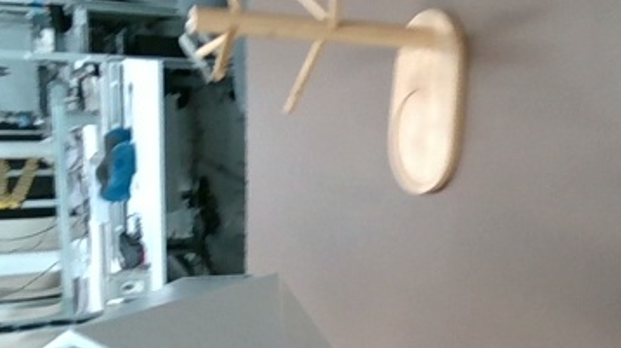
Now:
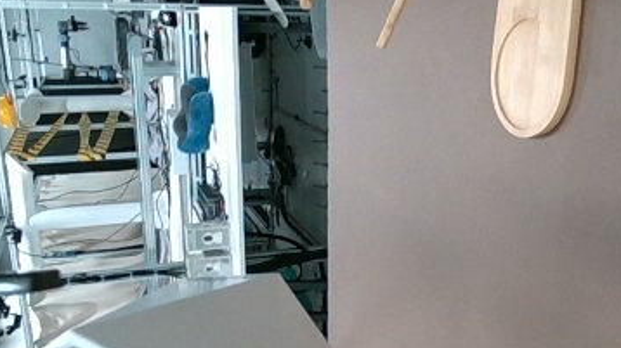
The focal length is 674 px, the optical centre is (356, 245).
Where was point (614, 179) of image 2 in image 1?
[494, 231]
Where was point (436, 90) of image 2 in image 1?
[344, 148]
